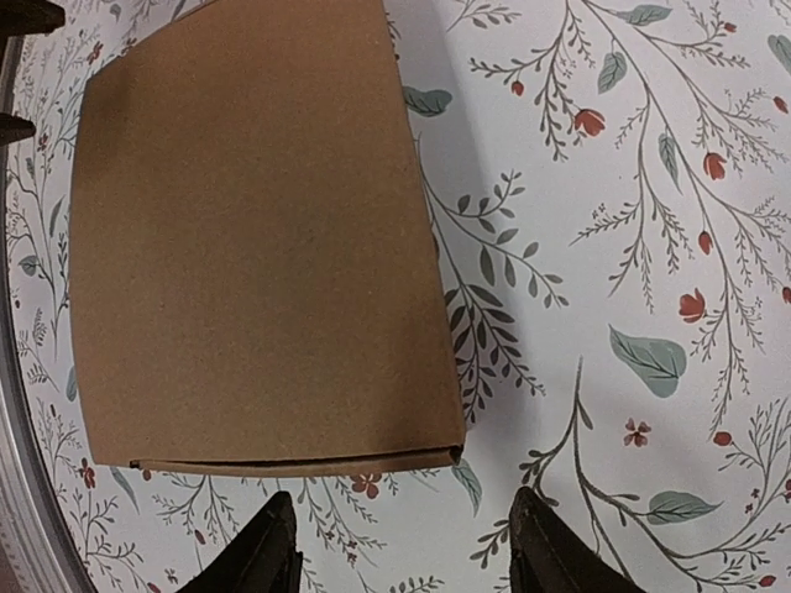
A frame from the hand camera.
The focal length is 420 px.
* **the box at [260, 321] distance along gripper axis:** 50 mm.
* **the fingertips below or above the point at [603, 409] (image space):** Below.
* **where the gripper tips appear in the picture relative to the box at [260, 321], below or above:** Below.
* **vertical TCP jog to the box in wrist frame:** Up 26 mm.
